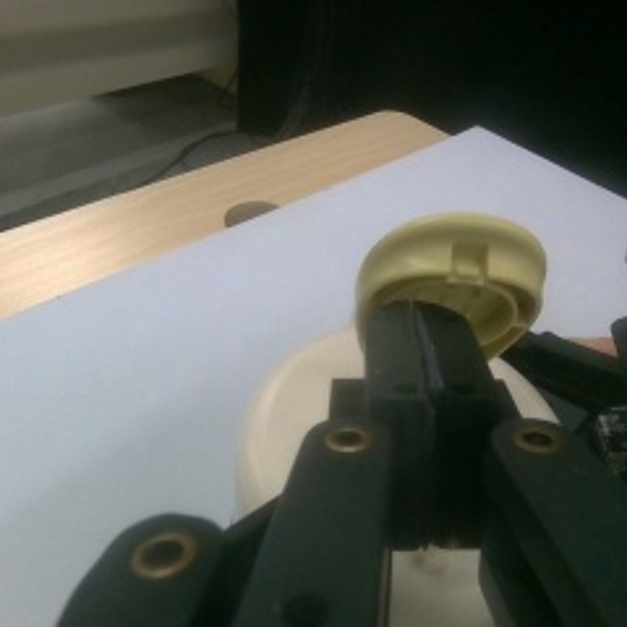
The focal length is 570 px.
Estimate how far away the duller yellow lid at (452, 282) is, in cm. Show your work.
Real size ≈ 3.4 cm
Edges: (357, 273), (542, 292)
Size in pixels = sqrt((542 - 357)^2 + (292 - 273)^2) = 186 px
Distance = focal length * real size / size in pixels = 570 * 3.4 / 186 = 10.4 cm
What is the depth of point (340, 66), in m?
1.118
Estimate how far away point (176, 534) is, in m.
0.060
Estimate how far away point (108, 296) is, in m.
0.306
